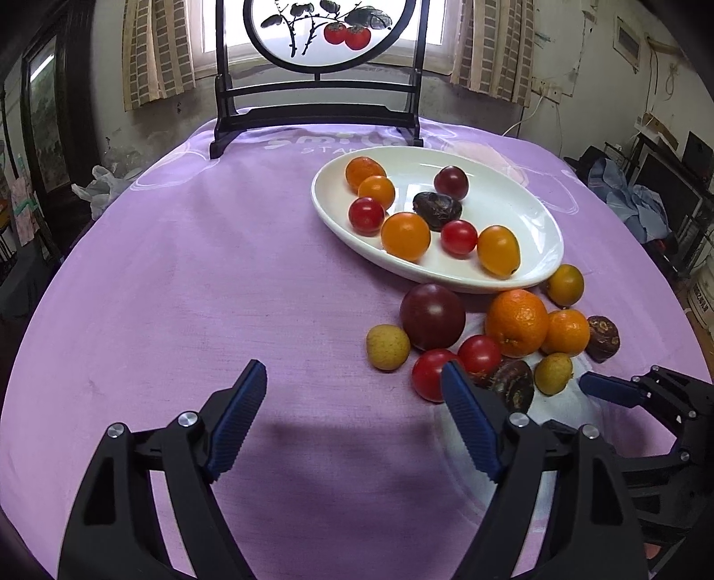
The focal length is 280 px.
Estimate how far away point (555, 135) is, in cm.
88.0
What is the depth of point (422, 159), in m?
0.320
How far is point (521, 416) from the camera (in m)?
0.069
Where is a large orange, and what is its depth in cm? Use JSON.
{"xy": [516, 319], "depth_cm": 14.3}
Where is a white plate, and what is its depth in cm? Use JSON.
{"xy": [494, 200], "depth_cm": 29.0}
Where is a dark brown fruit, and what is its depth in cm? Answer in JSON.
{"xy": [432, 315], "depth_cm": 14.8}
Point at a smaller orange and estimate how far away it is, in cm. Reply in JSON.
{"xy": [569, 329], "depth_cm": 14.2}
